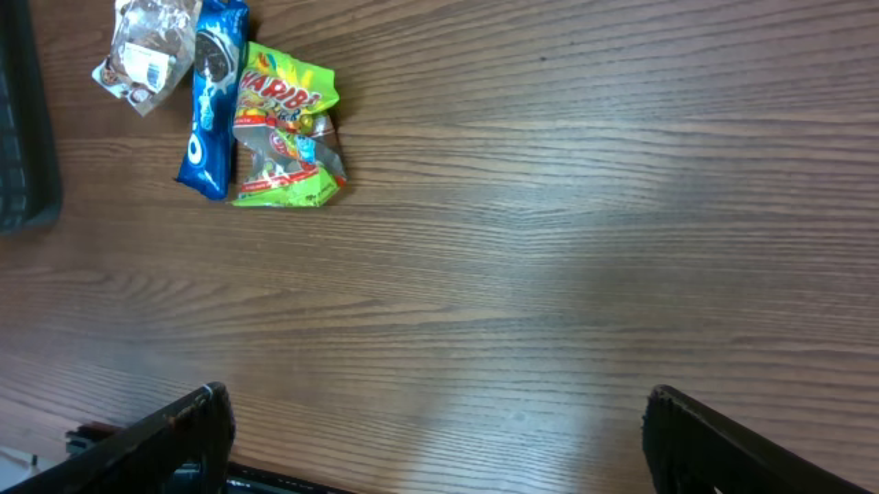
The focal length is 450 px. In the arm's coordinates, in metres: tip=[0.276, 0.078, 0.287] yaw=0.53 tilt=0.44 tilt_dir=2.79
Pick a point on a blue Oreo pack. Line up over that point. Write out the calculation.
Blue Oreo pack: at (221, 32)
Spot straight below the gripper: (537, 254)
Offset right in the image ≈ -0.294 m
Offset up in the image ≈ 0.203 m
Image right, in the arm's axes = (cos(yaw), sin(yaw)) = (cos(0.53), sin(0.53)) = (0.863, 0.506)
Image up, in the arm's axes = (-sin(yaw), cos(yaw)) = (-0.506, 0.863)
Move = offset right * image right + offset up * image up = -0.294 * (0.863, 0.506) + 0.203 * (-0.506, 0.863) = (-0.356, 0.026) m
Goal = tip + move = (0.276, 0.078) + (-0.356, 0.026) = (-0.080, 0.104) m
Distance to move = sqrt((-0.356)^2 + 0.026^2) = 0.357 m
Lined up already (within 0.02 m)? 0.357 >= 0.02, so no
